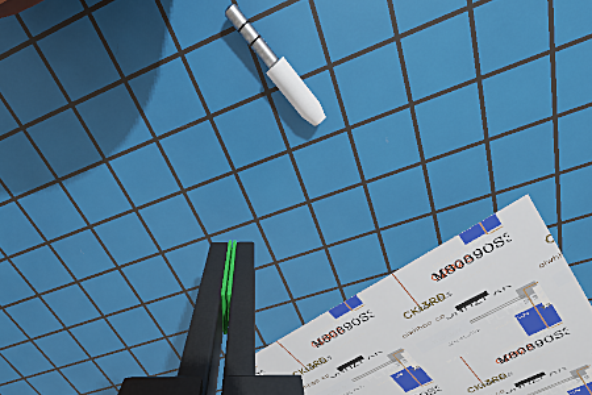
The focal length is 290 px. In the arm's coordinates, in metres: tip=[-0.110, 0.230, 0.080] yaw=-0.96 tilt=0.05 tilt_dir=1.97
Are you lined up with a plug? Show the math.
Plug: at (278, 69)
Spot straight below the gripper: (239, 223)
Offset right in the picture ~ 0.019 m
Offset up in the picture ~ 0.082 m
Picture right, in the arm's axes = (cos(yaw), sin(yaw)) = (cos(-0.96), sin(-0.96)) = (0.574, -0.819)
Picture up, in the arm's axes = (-sin(yaw), cos(yaw)) = (0.819, 0.574)
Move = offset right * picture right + offset up * picture up = 0.019 * (0.574, -0.819) + 0.082 * (0.819, 0.574) = (0.078, 0.032) m
Target = tip + move = (-0.110, 0.230) + (0.078, 0.032) = (-0.032, 0.262) m
Length of the move = sqrt(0.078**2 + 0.032**2) = 0.084 m
Lined up (within 0.02 m)? 0.084 >= 0.02, so no
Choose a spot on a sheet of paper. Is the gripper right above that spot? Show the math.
Sheet of paper: at (465, 340)
Spot straight below the gripper: (239, 223)
Offset right in the picture ~ 0.149 m
Offset up in the picture ~ -0.086 m
Picture right, in the arm's axes = (cos(yaw), sin(yaw)) = (cos(-0.96), sin(-0.96)) = (0.574, -0.819)
Picture up, in the arm's axes = (-sin(yaw), cos(yaw)) = (0.819, 0.574)
Move = offset right * picture right + offset up * picture up = 0.149 * (0.574, -0.819) + (-0.086) * (0.819, 0.574) = (0.015, -0.171) m
Target = tip + move = (-0.110, 0.230) + (0.015, -0.171) = (-0.095, 0.059) m
Length of the move = sqrt(0.015**2 + (-0.171)**2) = 0.172 m
Lined up (within 0.02 m)? 0.172 >= 0.02, so no
